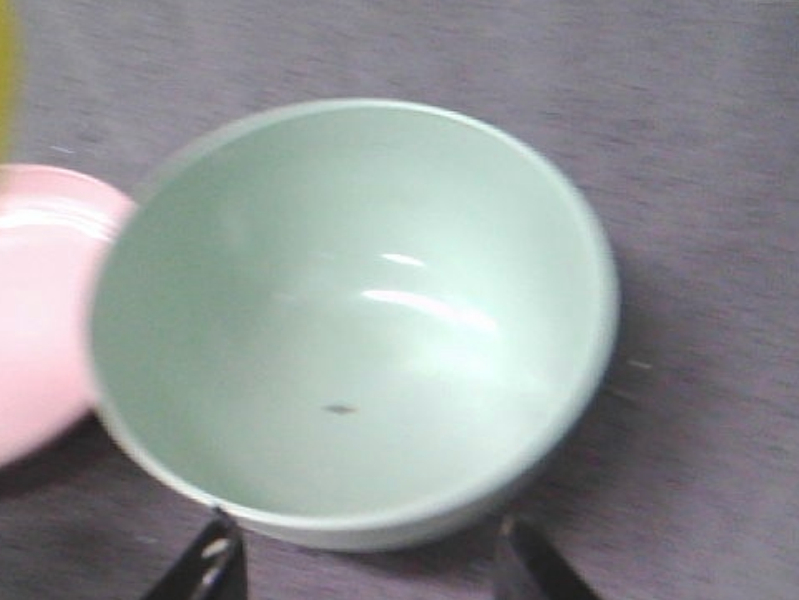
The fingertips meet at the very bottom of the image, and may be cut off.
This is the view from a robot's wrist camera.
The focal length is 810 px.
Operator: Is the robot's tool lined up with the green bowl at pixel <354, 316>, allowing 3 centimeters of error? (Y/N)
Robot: N.
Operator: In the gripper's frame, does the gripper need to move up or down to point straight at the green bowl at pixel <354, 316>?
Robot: Down.
